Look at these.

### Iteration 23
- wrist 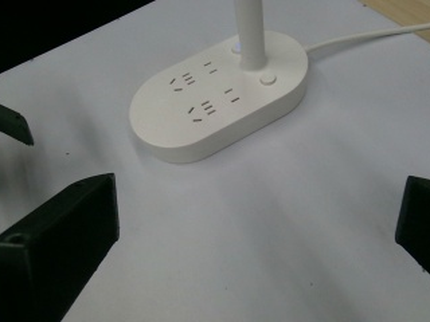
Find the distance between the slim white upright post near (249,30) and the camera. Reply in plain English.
Looking through the camera, the slim white upright post near (249,30) is about 9.4 inches away.

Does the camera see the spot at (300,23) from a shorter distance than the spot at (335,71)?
no


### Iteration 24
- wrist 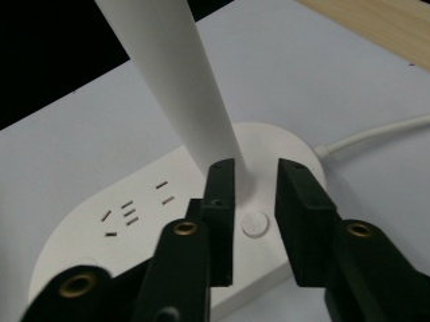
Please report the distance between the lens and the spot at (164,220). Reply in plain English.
The camera is separated from the spot at (164,220) by 6.8 inches.

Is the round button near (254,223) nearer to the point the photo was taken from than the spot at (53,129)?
yes

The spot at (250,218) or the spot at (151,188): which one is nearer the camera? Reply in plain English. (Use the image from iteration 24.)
Between the spot at (250,218) and the spot at (151,188), the lens is nearest to the spot at (250,218).

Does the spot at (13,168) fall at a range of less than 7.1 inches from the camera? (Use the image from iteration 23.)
no

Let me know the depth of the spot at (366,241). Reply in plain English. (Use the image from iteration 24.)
The distance between the lens and the spot at (366,241) is 2.5 inches.

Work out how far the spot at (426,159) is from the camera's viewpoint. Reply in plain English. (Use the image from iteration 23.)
From the look of it, the spot at (426,159) is 9.1 inches from the camera.

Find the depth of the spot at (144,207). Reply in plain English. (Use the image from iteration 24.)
The spot at (144,207) sits 7.1 inches from the camera.

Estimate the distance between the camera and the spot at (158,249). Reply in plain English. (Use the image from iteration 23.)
The estimated depth of the spot at (158,249) from the camera is 9.5 inches.

